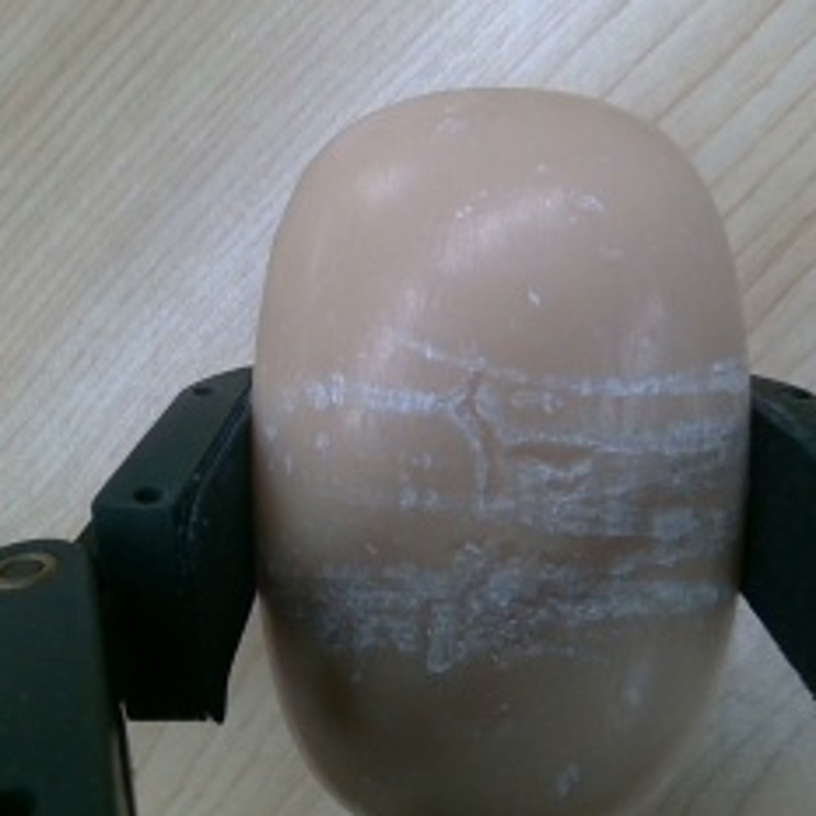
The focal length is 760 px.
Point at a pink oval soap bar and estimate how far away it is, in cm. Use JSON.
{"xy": [502, 369], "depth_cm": 6.9}
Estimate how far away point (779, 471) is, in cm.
7.8
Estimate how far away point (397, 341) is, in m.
0.070
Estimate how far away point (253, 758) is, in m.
0.145
